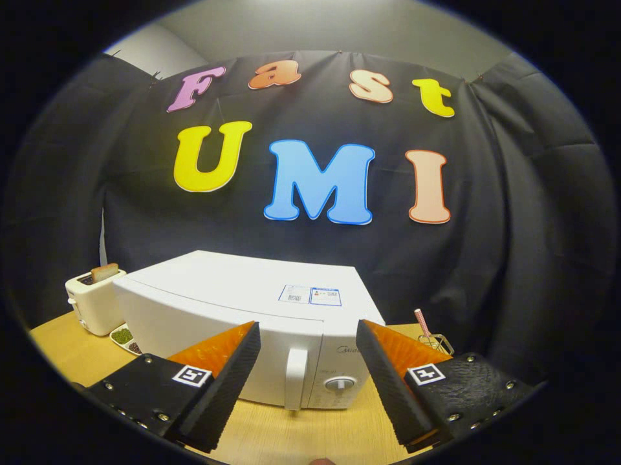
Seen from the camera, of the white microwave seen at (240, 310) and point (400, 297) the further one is point (400, 297).
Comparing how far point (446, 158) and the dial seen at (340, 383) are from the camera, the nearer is the dial seen at (340, 383).
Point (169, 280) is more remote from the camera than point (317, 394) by 56 millimetres.
